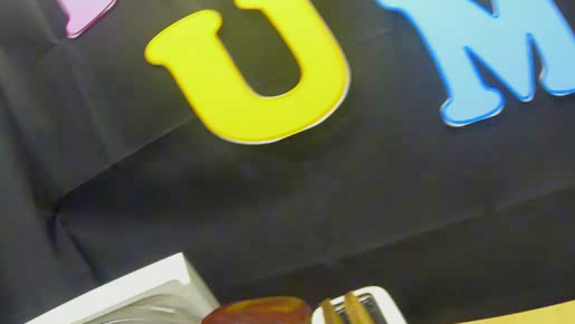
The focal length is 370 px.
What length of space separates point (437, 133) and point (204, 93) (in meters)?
0.399

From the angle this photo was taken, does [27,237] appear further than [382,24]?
Yes

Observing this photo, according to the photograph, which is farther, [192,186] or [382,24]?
[192,186]

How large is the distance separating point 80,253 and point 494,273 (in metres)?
0.921

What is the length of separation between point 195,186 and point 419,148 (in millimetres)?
411

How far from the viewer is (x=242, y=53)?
58.9 cm

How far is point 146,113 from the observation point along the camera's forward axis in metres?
0.642

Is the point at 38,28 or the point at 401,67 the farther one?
the point at 38,28

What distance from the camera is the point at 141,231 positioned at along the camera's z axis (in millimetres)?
700

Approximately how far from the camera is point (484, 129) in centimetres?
54.7

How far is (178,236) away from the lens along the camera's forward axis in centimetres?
68.8

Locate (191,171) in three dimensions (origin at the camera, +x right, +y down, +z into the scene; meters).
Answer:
(-0.178, 0.018, 0.652)

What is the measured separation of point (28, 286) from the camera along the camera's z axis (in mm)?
608

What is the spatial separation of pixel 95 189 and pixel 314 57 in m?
0.541

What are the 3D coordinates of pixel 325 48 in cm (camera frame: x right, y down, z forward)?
(6.9, -21.2, 56.0)

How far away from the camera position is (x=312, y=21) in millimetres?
552

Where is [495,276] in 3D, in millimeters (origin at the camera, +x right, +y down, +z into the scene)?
(417, 213, 579)

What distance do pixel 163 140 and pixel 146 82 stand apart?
133 mm

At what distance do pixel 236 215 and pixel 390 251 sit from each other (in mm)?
300

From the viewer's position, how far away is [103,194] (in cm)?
69.3

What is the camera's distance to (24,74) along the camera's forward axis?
66.5cm
